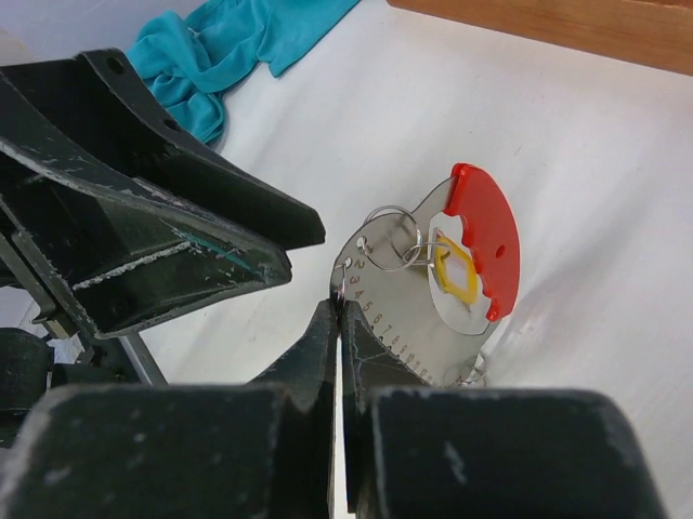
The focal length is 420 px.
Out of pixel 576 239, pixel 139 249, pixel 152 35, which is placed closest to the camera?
pixel 139 249

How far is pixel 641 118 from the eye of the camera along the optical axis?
23.6 cm

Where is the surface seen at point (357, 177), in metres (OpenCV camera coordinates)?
(0.009, -0.067, 0.341)

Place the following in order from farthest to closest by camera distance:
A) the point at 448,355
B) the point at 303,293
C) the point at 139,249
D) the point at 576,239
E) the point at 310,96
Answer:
the point at 310,96 → the point at 303,293 → the point at 576,239 → the point at 448,355 → the point at 139,249

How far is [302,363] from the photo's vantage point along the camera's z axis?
3.48 inches

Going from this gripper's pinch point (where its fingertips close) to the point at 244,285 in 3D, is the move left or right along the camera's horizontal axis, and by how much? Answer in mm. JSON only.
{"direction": "left", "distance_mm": 34}

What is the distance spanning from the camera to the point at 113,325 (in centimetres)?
15.9

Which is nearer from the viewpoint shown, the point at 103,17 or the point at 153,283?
the point at 153,283

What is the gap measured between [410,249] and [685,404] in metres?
0.155

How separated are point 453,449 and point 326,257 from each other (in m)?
0.307

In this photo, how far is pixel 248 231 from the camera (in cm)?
14.1

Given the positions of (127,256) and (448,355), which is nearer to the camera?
(127,256)

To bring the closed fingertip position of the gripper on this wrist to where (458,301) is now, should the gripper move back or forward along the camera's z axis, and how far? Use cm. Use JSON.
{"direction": "forward", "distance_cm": 3.0}

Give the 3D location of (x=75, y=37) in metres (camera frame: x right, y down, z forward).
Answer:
(-0.334, -0.276, 0.516)

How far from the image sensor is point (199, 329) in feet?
1.311

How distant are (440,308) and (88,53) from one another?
0.563ft

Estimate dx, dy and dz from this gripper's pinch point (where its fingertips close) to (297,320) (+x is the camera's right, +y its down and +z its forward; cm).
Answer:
(-3.7, 3.1, 18.6)

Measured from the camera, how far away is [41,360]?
0.363 m

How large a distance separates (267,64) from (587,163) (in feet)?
1.150

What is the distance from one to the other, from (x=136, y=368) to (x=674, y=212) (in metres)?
0.464

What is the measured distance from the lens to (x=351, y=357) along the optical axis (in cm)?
9.2

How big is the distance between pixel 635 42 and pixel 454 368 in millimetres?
207

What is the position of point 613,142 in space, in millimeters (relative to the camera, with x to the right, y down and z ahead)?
(154, -69, 241)

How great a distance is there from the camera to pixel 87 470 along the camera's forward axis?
29mm

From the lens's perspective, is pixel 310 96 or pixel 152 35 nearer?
pixel 310 96

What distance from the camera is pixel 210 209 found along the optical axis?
0.574 ft

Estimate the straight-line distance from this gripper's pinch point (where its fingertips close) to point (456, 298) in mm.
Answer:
57
